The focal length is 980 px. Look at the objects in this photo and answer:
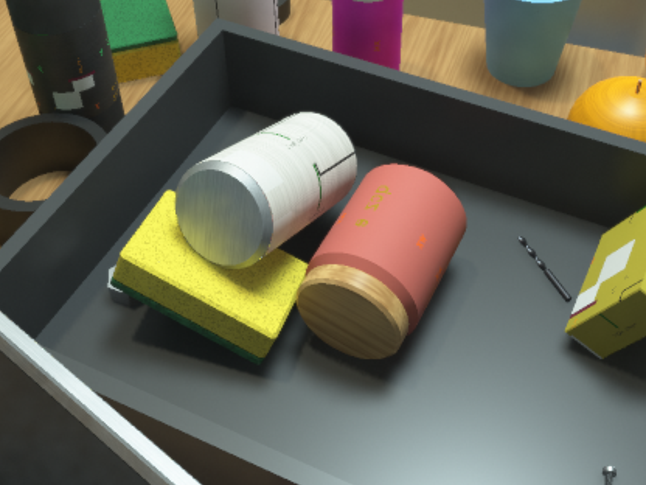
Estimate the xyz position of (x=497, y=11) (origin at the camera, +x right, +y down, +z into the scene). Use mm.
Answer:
(129, -170, 713)

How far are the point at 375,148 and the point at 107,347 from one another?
0.790ft

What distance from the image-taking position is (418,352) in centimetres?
59.7

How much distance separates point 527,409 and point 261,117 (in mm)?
304

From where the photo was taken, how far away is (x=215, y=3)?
723mm

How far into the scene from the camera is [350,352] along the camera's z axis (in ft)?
1.927

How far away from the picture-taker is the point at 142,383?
23.05 inches

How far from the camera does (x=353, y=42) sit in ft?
2.354

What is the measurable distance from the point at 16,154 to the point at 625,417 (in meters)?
0.436

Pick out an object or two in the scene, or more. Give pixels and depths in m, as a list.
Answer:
- box (640, 274): 0.545 m
- jar (381, 261): 0.551 m

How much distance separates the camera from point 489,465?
0.547m

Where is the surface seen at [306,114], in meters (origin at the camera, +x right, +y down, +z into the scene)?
(-0.011, -0.084, 0.636)

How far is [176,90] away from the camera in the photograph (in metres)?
0.663

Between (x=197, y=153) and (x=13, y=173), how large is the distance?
0.131 metres

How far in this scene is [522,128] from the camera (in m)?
0.632
